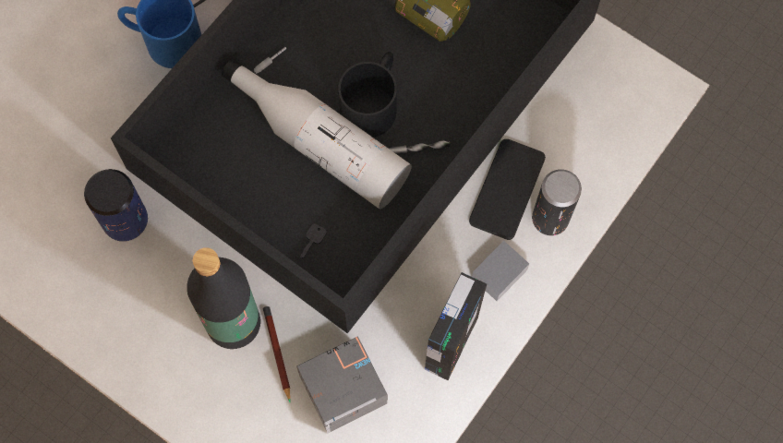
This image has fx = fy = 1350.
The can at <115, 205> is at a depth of 1.79 meters.
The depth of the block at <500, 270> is 1.86 meters.
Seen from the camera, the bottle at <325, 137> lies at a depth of 1.87 meters.
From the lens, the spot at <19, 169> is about 1.94 meters away.
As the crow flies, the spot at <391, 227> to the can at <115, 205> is 0.38 meters.
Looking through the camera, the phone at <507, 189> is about 1.92 meters away.
